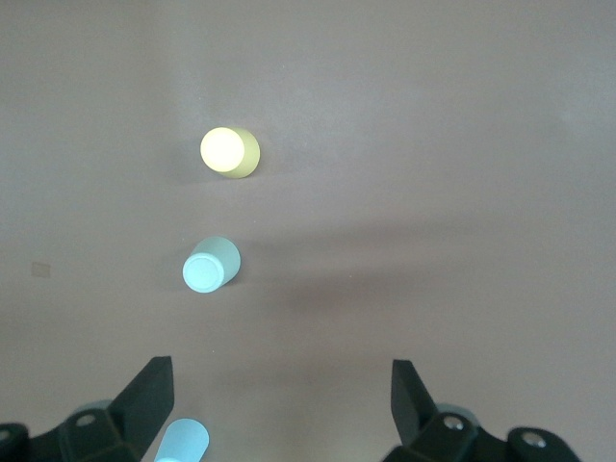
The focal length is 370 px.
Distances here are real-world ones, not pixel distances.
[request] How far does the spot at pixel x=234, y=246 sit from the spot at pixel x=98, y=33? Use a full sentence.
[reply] As the crow flies, the spot at pixel x=98, y=33 to the spot at pixel x=234, y=246 is 0.366 metres.
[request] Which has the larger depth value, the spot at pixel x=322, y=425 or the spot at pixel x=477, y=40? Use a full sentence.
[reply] Between the spot at pixel x=322, y=425 and the spot at pixel x=477, y=40, the greater distance from the camera belongs to the spot at pixel x=322, y=425.
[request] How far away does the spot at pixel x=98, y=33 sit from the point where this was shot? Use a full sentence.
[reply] The spot at pixel x=98, y=33 appears at a camera distance of 0.533 metres.
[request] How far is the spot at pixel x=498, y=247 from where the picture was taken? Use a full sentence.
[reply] The depth of the spot at pixel x=498, y=247 is 0.576 metres.
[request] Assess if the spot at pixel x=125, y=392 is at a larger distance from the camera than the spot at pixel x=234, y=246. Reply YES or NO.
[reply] NO
